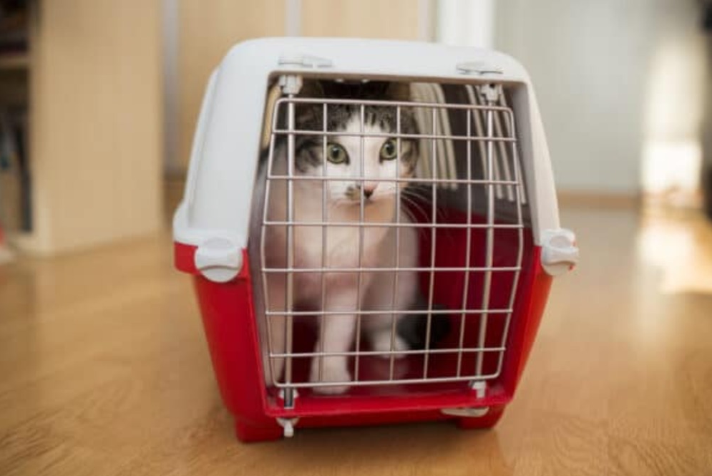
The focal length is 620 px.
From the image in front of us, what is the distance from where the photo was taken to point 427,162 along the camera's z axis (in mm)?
1246

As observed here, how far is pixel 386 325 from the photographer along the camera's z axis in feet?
3.40

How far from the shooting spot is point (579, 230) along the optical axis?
2.89 meters

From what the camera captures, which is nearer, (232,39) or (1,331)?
(1,331)

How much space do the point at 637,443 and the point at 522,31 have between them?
348 centimetres

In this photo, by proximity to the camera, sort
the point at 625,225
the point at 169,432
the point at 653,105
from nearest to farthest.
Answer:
the point at 169,432 < the point at 625,225 < the point at 653,105

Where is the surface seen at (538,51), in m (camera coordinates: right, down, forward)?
(1.14, -1.17, 3.87)

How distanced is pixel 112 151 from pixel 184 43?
3.82ft

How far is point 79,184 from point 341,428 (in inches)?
62.8

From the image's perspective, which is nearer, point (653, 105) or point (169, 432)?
point (169, 432)

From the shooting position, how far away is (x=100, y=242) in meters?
2.18

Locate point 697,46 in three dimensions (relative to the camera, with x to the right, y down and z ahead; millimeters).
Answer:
(2017, -1129, 3647)

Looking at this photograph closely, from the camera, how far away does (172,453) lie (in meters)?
0.76

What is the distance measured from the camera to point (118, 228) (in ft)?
7.45

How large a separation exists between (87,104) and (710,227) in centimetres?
293

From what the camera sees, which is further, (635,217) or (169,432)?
(635,217)

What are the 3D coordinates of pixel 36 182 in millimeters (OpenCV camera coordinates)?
(-1012, -174, 1951)

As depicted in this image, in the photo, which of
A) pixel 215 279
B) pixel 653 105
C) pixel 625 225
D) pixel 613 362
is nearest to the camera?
pixel 215 279

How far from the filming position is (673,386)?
3.29ft

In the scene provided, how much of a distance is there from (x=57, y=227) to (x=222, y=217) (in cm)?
155

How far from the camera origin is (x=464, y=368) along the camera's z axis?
0.91 m

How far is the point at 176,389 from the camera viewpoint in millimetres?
952

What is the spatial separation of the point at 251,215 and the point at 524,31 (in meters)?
3.54
